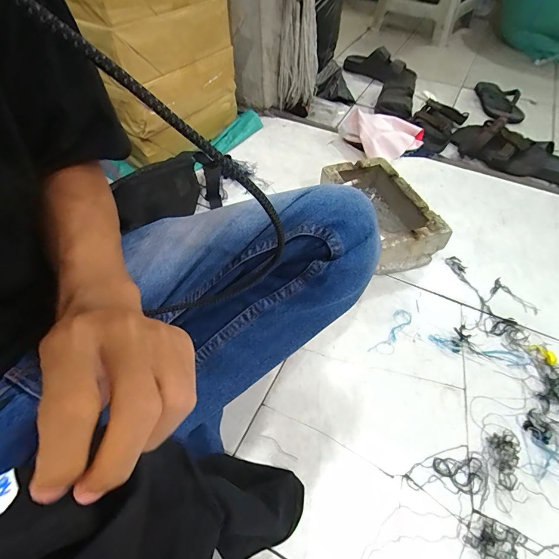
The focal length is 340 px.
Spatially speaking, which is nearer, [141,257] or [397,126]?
[141,257]

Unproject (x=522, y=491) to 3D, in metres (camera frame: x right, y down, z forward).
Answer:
(0.272, 0.238, 0.377)

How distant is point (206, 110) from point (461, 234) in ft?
1.904

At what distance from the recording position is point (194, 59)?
0.652 metres

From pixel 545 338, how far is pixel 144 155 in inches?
29.48

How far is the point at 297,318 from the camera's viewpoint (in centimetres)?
31.1

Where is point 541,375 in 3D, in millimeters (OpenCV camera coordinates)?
(356, 130, 457)

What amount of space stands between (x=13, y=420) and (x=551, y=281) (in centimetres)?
73.0

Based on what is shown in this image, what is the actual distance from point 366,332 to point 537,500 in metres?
0.261

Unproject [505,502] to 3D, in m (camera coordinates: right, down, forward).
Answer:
(0.249, 0.246, 0.372)

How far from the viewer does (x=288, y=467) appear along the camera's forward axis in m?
0.383

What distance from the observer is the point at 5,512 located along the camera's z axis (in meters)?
0.142

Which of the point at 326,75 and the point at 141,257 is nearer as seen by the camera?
the point at 141,257

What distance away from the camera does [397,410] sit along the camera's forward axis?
428mm

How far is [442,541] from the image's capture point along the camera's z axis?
1.156ft

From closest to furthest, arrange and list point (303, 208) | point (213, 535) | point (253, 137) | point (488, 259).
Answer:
1. point (213, 535)
2. point (303, 208)
3. point (488, 259)
4. point (253, 137)

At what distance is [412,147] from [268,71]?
397 mm

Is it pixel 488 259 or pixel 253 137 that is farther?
pixel 253 137

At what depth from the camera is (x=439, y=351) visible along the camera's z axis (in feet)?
1.580

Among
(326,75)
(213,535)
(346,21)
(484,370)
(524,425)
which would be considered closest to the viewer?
(213,535)

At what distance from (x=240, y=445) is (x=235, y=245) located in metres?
0.239

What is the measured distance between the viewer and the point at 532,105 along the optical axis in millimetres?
1161

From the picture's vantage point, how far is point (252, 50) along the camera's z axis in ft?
2.572
